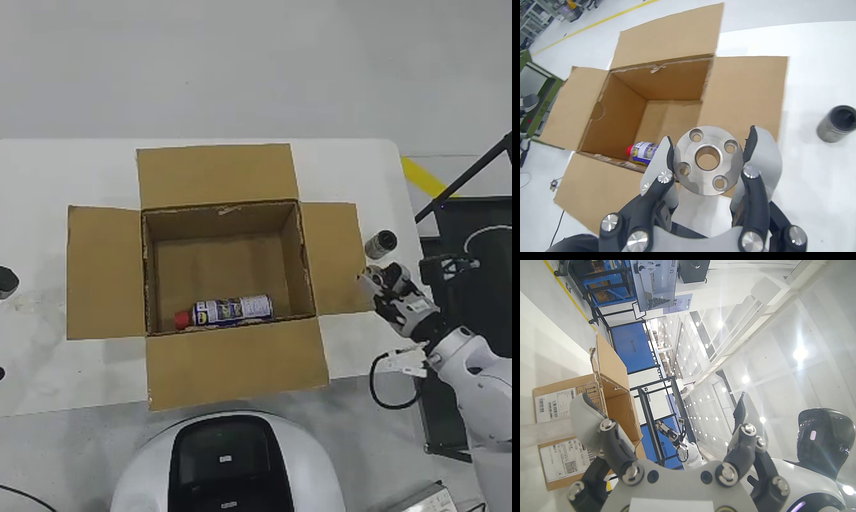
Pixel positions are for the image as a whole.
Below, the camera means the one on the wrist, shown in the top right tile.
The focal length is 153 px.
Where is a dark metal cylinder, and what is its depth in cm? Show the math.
Pixel: (837, 123)
Edges: (827, 113), (847, 134)
Span in the image = sqrt((847 - 827)^2 + (134 - 113)^2) = 29 px
Real span: about 4.6 cm
Depth = focal length * real span / span in the image = 153 * 4.6 / 29 = 24.3 cm
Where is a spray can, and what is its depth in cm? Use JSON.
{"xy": [644, 152], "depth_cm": 38.6}
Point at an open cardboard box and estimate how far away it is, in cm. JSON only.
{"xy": [748, 81], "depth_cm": 23.9}
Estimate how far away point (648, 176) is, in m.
0.097
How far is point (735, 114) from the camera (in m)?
0.232
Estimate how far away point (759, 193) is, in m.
0.070
